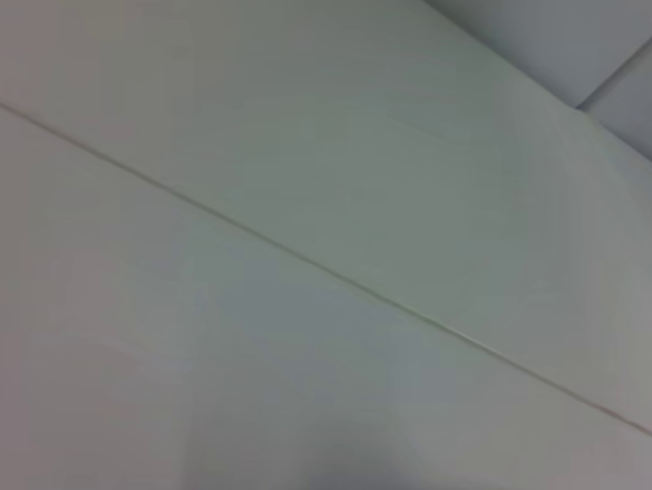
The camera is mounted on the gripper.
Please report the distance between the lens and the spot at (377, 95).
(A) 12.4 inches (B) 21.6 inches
B

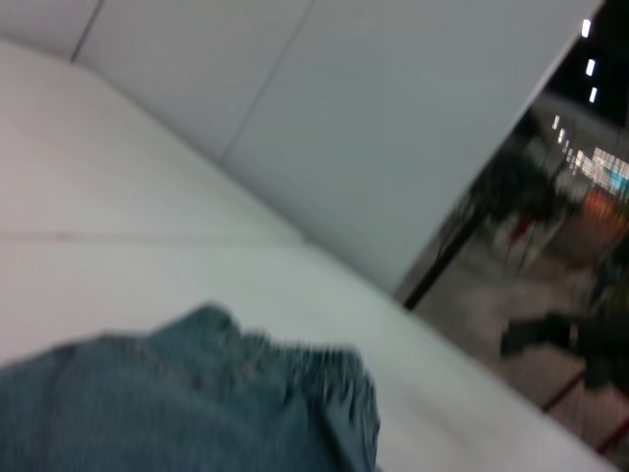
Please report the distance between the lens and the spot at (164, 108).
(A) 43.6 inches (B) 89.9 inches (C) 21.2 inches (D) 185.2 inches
A

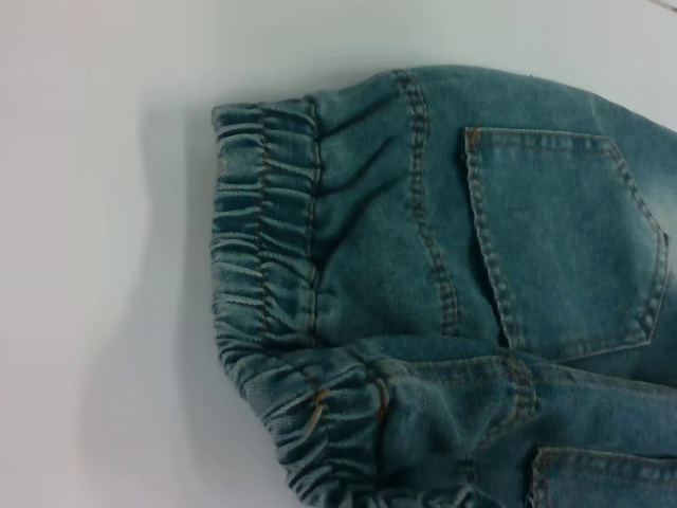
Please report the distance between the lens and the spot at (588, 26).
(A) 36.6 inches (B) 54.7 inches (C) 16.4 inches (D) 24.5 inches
C

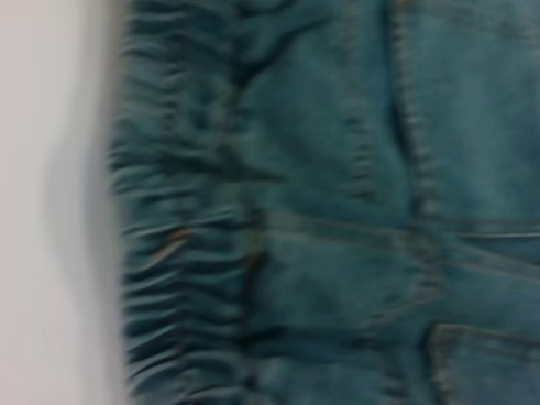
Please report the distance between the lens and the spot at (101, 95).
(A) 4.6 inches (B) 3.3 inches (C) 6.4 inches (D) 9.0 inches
D

